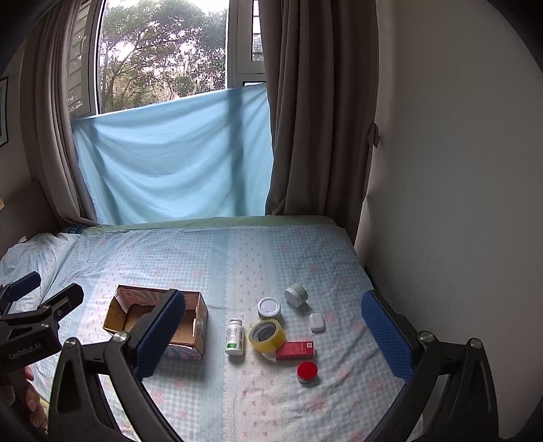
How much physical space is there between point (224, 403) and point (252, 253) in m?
0.556

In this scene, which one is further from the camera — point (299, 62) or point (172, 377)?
point (299, 62)

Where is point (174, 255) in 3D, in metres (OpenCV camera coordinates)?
(-0.398, 0.099, 0.796)

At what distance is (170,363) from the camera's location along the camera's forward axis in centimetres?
45.3

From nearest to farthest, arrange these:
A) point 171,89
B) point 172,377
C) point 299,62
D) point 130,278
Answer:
1. point 172,377
2. point 299,62
3. point 130,278
4. point 171,89

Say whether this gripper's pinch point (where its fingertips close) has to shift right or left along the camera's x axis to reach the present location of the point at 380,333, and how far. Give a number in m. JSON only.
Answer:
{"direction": "right", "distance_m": 0.056}

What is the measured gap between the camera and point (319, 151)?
86.1cm

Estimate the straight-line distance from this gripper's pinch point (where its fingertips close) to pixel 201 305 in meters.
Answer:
0.485

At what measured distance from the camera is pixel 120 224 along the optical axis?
1196 millimetres

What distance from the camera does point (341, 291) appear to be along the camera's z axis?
66.0cm

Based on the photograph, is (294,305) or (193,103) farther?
(193,103)

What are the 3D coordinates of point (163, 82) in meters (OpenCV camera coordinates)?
(-0.577, -0.799, 0.790)

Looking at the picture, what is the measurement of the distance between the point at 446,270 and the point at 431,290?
0.320 feet

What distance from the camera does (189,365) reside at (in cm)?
46.0

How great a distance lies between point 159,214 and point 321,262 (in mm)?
1014

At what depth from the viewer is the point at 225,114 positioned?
2.999ft

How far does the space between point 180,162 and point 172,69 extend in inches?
21.51

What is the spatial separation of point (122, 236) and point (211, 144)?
0.670 metres

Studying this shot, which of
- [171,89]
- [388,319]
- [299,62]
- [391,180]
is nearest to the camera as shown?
[388,319]

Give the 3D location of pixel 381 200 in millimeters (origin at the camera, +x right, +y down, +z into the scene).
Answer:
(493, -138, 828)

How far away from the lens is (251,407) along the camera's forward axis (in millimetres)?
373

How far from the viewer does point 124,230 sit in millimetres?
916

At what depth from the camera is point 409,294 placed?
0.637 metres

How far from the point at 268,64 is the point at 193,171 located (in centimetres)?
68.7

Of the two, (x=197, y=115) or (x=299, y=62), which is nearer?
(x=299, y=62)

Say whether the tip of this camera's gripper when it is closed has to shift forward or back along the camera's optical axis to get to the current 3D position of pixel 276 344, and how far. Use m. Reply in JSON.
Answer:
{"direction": "forward", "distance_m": 0.350}

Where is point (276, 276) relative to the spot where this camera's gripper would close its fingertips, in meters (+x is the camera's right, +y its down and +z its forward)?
(0.016, 0.121, 0.596)
